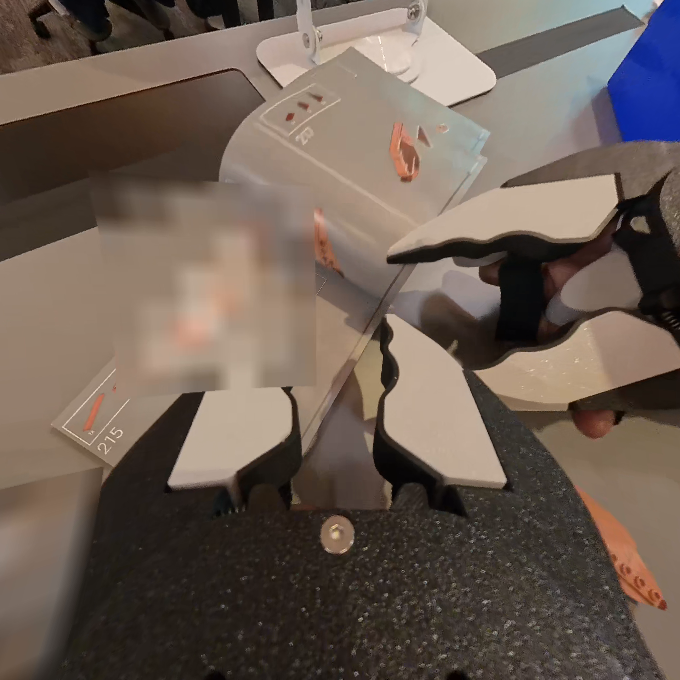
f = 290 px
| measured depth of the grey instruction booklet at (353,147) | 6.4 inches |
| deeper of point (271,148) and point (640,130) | Point (640,130) |
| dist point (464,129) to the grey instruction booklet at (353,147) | 3.3 inches |
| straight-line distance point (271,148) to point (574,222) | 5.9 inches |
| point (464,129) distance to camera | 7.4 inches |
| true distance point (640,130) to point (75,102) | 21.2 inches |
